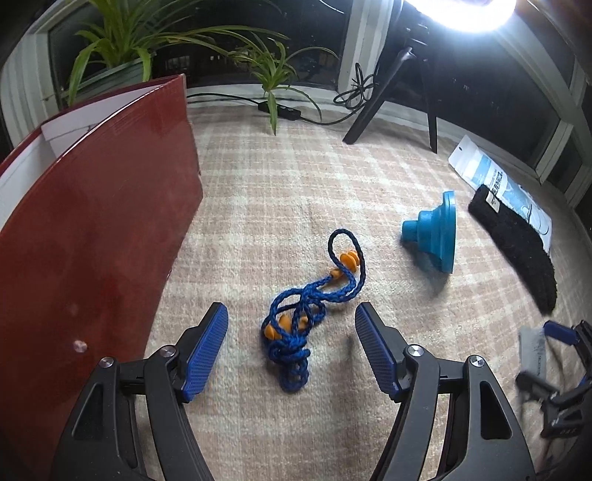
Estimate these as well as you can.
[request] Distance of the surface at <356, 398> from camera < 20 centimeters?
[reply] Yes.
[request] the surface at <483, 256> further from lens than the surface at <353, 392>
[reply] Yes.
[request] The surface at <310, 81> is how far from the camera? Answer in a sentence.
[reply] Measured from the camera, the surface at <310, 81> is 33.7 centimeters away.
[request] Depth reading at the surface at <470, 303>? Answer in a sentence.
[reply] Relative to the camera, the surface at <470, 303> sits at a depth of 14.0 centimeters.
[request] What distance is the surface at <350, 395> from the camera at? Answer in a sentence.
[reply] The z-distance from the camera to the surface at <350, 395> is 10.1 centimeters.
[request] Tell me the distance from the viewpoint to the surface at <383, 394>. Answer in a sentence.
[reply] As far as I can tell, the surface at <383, 394> is 10.2 centimeters from the camera.
